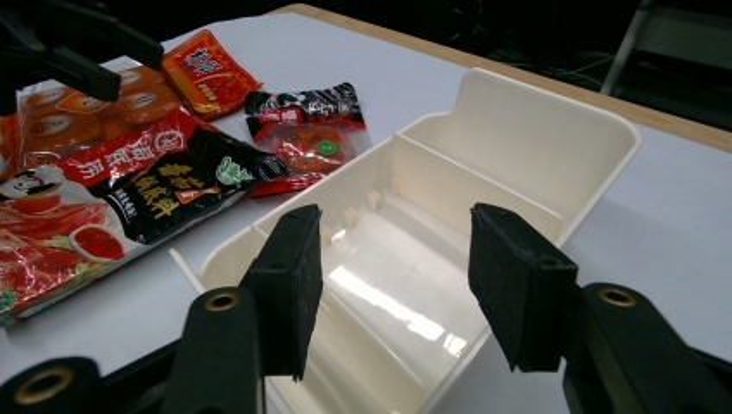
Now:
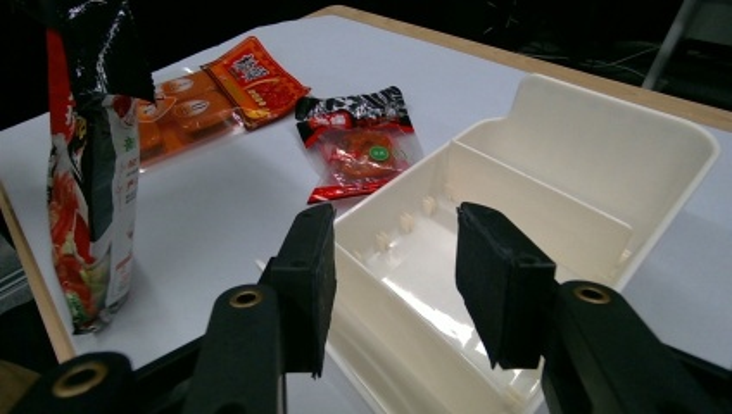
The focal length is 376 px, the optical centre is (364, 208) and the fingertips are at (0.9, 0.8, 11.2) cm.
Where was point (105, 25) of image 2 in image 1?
out of view
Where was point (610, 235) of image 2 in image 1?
[543, 224]
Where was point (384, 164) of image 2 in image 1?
[331, 159]
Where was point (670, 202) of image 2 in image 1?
[592, 191]
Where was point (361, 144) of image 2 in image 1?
[310, 138]
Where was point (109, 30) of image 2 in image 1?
out of view
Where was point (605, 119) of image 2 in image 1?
[541, 113]
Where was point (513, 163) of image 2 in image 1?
[459, 157]
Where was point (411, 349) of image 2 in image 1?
[345, 345]
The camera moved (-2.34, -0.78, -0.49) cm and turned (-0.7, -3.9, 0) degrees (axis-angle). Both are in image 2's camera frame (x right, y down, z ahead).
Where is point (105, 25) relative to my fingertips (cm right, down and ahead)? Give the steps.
In image 1: out of view, so can't triangulate
Depth ≈ 16.1 cm
Right of the camera = (x - centre x) · depth / focal length = (105 - 364) · 16.1 / 376 = -11.1 cm
Down from the camera = (y - centre y) · depth / focal length = (25 - 208) · 16.1 / 376 = -7.8 cm
From the fingertips = (right, down, depth) - fingertips = (-11.1, -7.8, 16.1) - (0.9, 0.8, 11.2) = (-12.0, -8.6, 4.9) cm
Between the fingers? no
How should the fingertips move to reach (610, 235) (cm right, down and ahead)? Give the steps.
In image 1: (543, 224)
Lens distortion: small
With the camera's turn undone = (543, 224) rotated by (0.7, 3.9, 0) degrees = (575, 220)
Shift in x = 575 - 610 = -35 px
Pixels from centre = 575 - 364 = 211 px
Depth = (focal length · move right - pixels from centre · move ahead) / shift = (376 · (-2.34) - 211 · (-0.49)) / (-35) = (-879.84 - (-103.39)) / (-35) = -776.45 / (-35) = 22.2 cm
Right of the camera ≈ 14.7 cm
Down from the camera ≈ 1.6 cm
From the fingertips = (right, down, depth) - fingertips = (14.7, 1.6, 22.2) - (0.9, 0.8, 11.2) = (13.8, 0.8, 11.0) cm
Between the fingers? no
